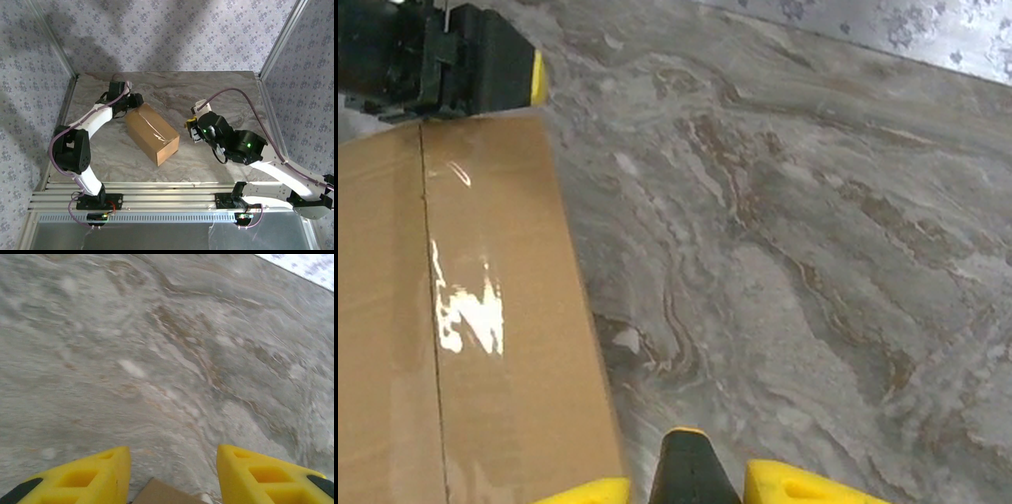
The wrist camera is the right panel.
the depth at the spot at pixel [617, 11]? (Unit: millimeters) Roughly 694 millimeters from the viewpoint.
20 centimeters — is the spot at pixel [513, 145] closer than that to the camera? No.
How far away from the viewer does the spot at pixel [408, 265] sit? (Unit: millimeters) Maybe 289 millimeters.
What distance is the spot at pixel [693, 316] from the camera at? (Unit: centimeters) 46.8 centimeters or so.
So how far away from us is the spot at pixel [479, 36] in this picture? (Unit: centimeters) The spot at pixel [479, 36] sits about 34.2 centimeters away.
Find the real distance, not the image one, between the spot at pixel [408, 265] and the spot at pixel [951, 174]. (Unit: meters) The distance is about 0.458 meters.
